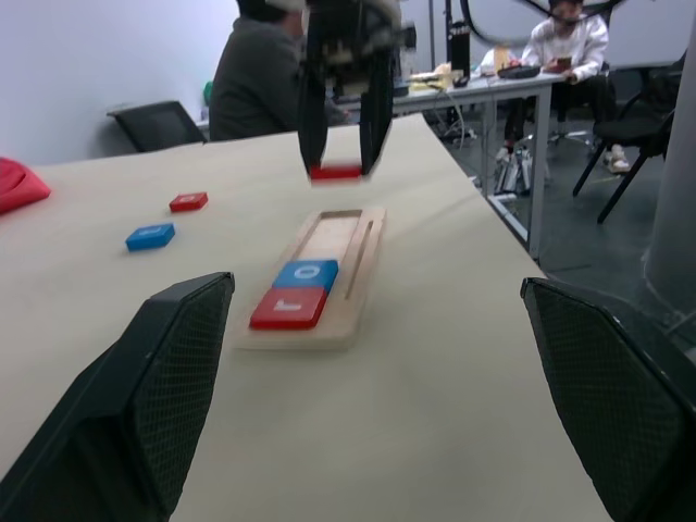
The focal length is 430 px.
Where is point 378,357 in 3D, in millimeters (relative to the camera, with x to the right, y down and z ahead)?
(13, 41, 184)

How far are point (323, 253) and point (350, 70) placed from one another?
113 mm

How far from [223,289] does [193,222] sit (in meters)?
0.311

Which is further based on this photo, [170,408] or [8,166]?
[8,166]

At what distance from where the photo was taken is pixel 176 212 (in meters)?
0.417

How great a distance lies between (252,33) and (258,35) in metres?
0.019

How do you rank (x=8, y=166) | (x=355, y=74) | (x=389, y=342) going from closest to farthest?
(x=389, y=342), (x=355, y=74), (x=8, y=166)

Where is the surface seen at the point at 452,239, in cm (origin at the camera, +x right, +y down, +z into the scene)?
(6.9, -1.5, 28.5)

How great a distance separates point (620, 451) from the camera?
66mm

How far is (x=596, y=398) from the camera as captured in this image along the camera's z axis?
0.072m

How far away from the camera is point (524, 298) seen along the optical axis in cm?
10.4

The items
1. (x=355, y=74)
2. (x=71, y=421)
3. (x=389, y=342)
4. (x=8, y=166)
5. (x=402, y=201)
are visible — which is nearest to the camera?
(x=71, y=421)

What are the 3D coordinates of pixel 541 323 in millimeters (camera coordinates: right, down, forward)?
(43, 14, 95)

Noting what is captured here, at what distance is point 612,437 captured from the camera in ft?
0.223

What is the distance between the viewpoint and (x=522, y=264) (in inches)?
9.65

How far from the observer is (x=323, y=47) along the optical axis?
0.245 metres

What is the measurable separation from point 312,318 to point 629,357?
149 mm

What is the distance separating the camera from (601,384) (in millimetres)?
71

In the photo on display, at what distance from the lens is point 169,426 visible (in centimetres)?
6.6

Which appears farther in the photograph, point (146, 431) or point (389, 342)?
point (389, 342)

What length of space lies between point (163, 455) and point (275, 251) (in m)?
0.238

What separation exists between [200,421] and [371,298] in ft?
0.507
